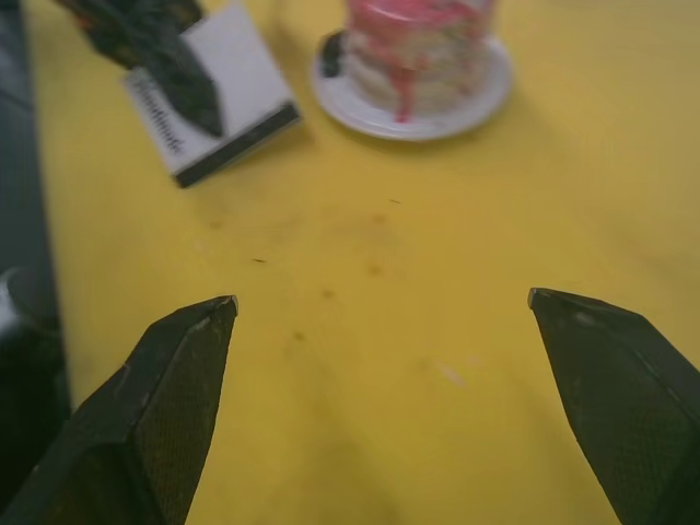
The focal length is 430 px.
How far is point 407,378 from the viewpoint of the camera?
0.180m

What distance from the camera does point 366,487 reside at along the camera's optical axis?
0.513 ft

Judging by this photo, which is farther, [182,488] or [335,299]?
[335,299]

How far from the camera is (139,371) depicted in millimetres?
66

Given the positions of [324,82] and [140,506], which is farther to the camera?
[324,82]

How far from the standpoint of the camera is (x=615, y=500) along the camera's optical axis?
0.235 feet

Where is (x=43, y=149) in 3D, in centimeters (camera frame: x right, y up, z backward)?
(-19.4, 7.0, -26.8)

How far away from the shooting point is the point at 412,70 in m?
0.220

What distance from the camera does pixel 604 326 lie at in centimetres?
7.5

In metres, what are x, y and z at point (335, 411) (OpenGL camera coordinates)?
(-0.006, -0.062, -0.174)

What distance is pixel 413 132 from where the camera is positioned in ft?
0.781

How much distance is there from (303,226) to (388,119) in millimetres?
79

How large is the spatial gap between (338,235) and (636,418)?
0.541 ft

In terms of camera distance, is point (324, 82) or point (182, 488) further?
point (324, 82)

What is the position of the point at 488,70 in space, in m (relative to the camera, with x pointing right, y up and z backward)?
(0.084, 0.114, -0.256)

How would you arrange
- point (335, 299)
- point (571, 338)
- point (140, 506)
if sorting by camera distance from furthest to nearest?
point (335, 299) → point (571, 338) → point (140, 506)

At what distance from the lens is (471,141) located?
24.5cm

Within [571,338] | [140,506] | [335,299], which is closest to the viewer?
[140,506]

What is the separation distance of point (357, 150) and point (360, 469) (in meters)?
0.165

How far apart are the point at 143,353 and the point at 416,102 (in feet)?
0.679

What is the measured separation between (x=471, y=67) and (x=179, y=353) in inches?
8.89

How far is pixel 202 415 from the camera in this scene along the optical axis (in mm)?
79

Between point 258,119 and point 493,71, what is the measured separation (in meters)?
0.145
